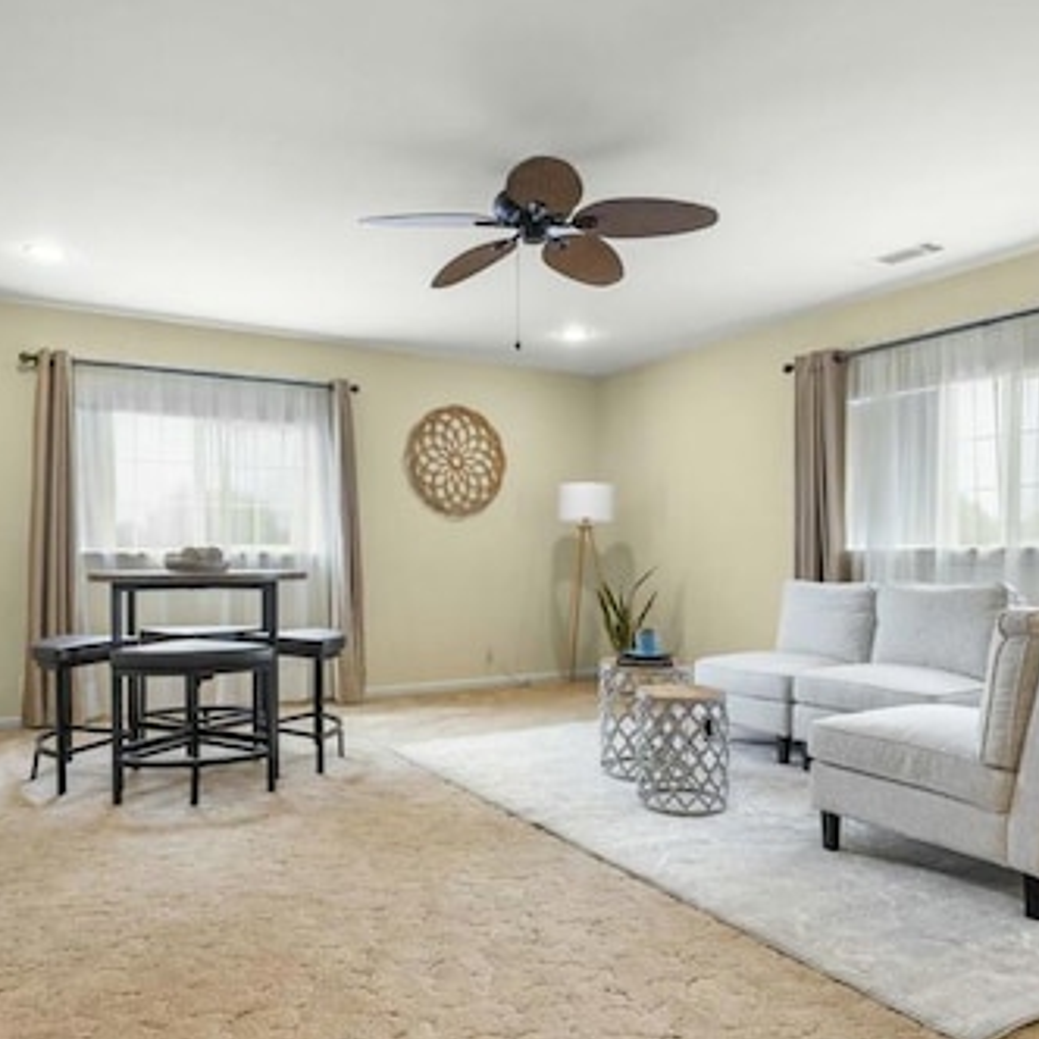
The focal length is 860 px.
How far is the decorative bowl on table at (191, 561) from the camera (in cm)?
378.8
